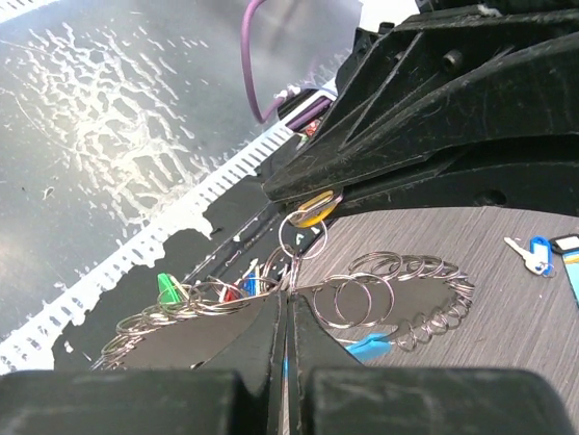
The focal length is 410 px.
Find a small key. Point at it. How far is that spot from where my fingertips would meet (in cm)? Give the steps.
Where the fingertips would meet: pixel (286, 303), depth ≈ 14.9 cm
Small key: pixel (534, 265), depth ≈ 44.5 cm
Ahead = object depth − fingertip depth = 44.5 − 14.9 = 29.6 cm
Right of the fingertips ≈ 26.8 cm
Down from the fingertips ≈ -0.5 cm
Distance = √(ahead² + right² + down²) = √(29.6² + 26.8² + (-0.5)²) = 39.9 cm
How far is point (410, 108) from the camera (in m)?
0.116
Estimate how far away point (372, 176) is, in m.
0.136
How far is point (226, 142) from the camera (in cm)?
45.6
